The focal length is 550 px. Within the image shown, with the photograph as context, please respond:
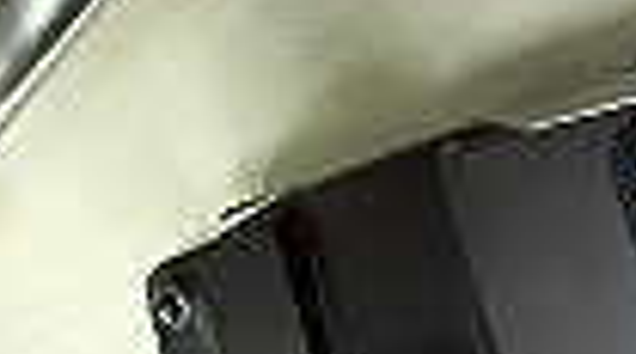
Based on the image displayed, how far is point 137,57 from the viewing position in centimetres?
99.8

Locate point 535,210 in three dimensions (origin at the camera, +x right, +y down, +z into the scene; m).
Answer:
(0.168, 0.026, 0.418)

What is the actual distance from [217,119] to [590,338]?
2.240 feet

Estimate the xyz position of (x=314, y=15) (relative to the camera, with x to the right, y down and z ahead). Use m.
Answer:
(-0.003, -0.231, 0.799)

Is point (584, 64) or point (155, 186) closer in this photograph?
point (584, 64)

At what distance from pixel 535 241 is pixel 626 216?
0.067 metres

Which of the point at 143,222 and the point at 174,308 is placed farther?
the point at 143,222

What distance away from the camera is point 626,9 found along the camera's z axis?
0.601 metres

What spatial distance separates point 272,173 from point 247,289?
0.324m

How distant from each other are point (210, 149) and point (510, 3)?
530 millimetres

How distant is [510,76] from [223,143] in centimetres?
47.7

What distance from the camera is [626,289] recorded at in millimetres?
388

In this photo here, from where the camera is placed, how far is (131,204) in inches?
42.80

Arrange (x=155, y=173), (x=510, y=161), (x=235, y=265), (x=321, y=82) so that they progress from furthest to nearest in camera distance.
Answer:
1. (x=155, y=173)
2. (x=321, y=82)
3. (x=235, y=265)
4. (x=510, y=161)

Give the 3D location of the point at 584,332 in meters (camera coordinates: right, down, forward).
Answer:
(0.202, 0.119, 0.405)

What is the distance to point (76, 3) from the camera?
183 mm

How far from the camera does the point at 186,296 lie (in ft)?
2.123

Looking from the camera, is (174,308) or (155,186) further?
(155,186)

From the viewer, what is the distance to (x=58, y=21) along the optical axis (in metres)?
0.193

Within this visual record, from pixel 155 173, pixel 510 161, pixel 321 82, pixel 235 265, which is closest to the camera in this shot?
pixel 510 161

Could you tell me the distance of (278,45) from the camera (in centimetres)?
83.9

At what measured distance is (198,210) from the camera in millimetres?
998

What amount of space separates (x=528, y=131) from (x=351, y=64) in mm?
403
